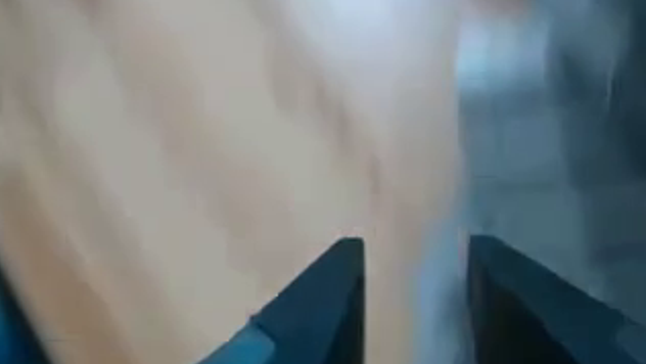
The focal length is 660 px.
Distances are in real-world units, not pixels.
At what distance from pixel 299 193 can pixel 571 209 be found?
12.6 centimetres

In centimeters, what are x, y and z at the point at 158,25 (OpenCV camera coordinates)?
(-8.6, -8.2, 34.8)

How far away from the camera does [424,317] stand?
0.985 feet

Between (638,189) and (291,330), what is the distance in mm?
225

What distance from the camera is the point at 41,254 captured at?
40.1 centimetres

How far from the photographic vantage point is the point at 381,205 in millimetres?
304

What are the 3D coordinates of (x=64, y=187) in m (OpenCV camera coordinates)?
(-0.147, 0.003, 0.388)

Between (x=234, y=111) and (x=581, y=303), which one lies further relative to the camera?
(x=234, y=111)

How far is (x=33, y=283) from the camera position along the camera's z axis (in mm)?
405

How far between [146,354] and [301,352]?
32.9 cm

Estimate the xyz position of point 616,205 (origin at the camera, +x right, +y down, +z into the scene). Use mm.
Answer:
(118, 9, 260)

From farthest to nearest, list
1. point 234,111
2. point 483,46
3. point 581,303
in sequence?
point 234,111, point 483,46, point 581,303

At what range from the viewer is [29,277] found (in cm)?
40.6

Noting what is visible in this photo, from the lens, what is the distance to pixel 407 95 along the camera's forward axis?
11.51 inches

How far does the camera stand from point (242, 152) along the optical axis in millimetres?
333

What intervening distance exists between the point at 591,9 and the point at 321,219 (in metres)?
0.152

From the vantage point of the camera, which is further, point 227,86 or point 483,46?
point 227,86

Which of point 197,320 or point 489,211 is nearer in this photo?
point 489,211

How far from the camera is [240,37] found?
327 millimetres

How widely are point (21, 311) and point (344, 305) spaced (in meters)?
0.388

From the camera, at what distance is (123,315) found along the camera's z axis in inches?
14.85

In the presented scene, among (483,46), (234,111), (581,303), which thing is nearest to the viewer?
(581,303)

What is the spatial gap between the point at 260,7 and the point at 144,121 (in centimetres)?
9.2
